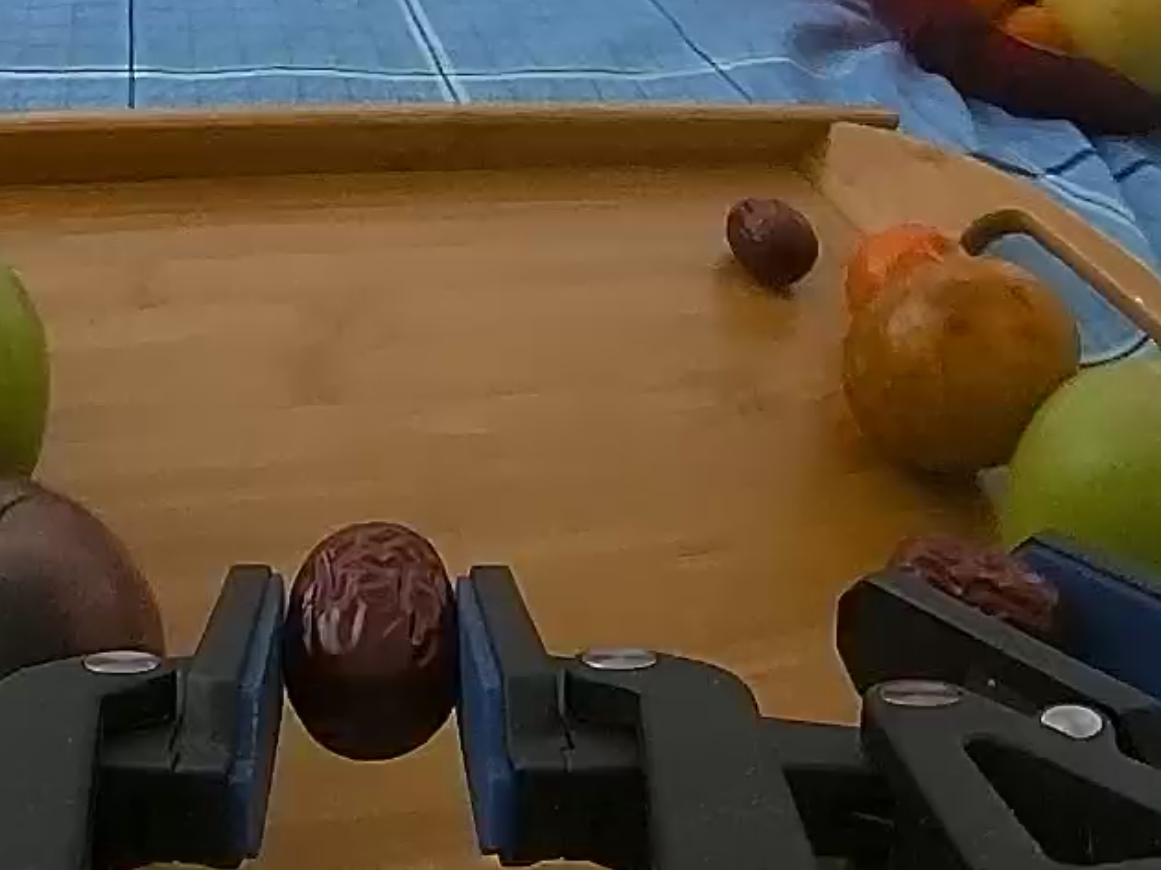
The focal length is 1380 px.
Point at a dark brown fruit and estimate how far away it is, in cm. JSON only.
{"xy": [367, 633], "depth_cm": 13.8}
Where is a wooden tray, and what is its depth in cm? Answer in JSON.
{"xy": [491, 332], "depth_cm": 32.6}
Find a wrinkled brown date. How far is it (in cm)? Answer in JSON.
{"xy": [992, 583], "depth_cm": 17.2}
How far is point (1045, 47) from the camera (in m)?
0.51
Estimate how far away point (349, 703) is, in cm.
13.7
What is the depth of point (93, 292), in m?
0.32
